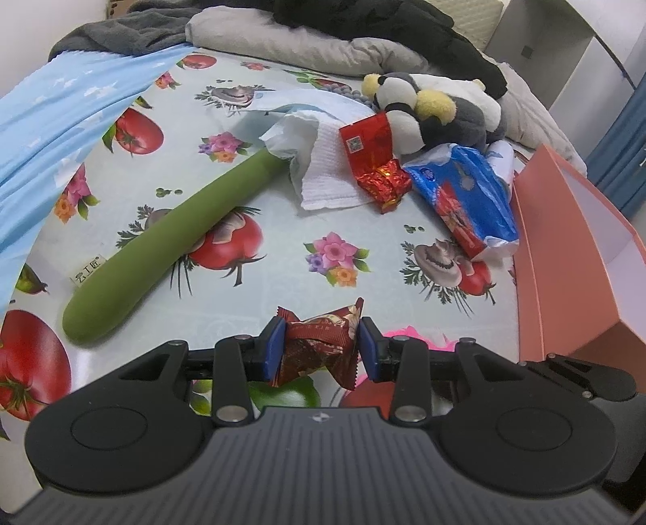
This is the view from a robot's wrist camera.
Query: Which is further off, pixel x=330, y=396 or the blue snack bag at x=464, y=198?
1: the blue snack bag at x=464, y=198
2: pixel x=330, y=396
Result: 1
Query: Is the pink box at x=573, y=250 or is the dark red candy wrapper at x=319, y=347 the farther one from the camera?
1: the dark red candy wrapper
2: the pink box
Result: 2
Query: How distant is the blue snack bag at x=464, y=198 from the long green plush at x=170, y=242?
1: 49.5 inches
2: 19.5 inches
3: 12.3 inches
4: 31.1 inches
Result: 3
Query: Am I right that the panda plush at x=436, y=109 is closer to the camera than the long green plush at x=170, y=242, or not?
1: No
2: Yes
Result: 1
